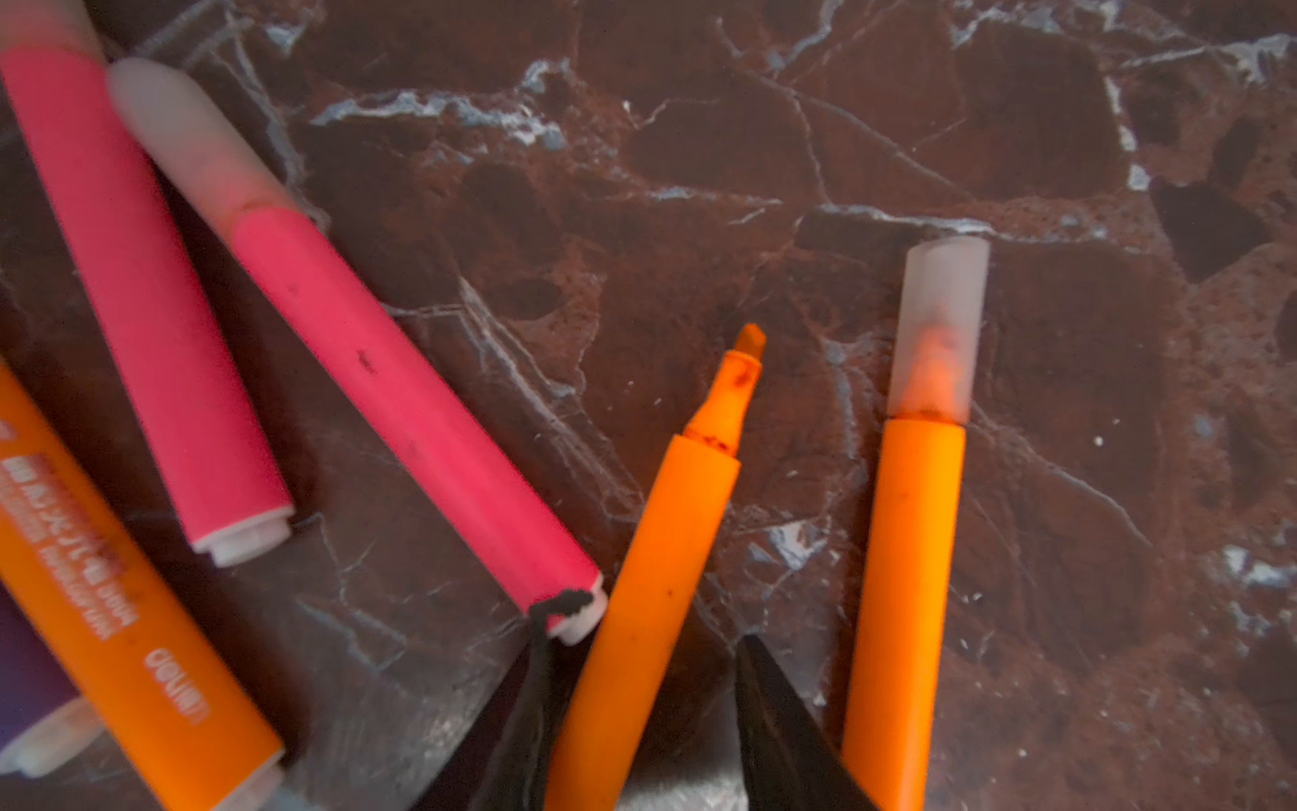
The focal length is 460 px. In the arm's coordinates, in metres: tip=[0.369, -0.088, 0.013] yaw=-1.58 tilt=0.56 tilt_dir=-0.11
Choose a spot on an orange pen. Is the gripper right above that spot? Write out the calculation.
Orange pen: pixel (623, 671)
Going straight down, the gripper lands at: (643, 666)
Error right in the image ≈ -0.004 m
Error up in the image ≈ 0.003 m
Image right, in the arm's axes = (cos(yaw), sin(yaw)) = (cos(-1.58), sin(-1.58)) = (-0.009, -1.000)
Image up, in the arm's axes = (-sin(yaw), cos(yaw)) = (1.000, -0.009)
Move = error right × image right + error up × image up = -0.004 × (-0.009, -1.000) + 0.003 × (1.000, -0.009) = (0.003, 0.004) m
Target = tip + move = (0.369, -0.088) + (0.003, 0.004) = (0.372, -0.084) m
Distance to move = √(0.003² + 0.004²) = 0.005 m
Lined up (within 0.02 m)? 0.005 < 0.02, so yes
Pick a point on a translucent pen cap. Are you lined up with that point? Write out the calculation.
Translucent pen cap: pixel (943, 294)
Going straight down, the gripper lands at: (643, 666)
Error right in the image ≈ 0.062 m
Error up in the image ≈ 0.073 m
Image right, in the arm's axes = (cos(yaw), sin(yaw)) = (cos(-1.58), sin(-1.58)) = (-0.009, -1.000)
Image up, in the arm's axes = (-sin(yaw), cos(yaw)) = (1.000, -0.009)
Move = error right × image right + error up × image up = 0.062 × (-0.009, -1.000) + 0.073 × (1.000, -0.009) = (0.072, -0.063) m
Target = tip + move = (0.369, -0.088) + (0.072, -0.063) = (0.441, -0.151) m
Distance to move = √(0.072² + (-0.063)²) = 0.096 m
Lined up (within 0.02 m)? 0.096 ≥ 0.02, so no
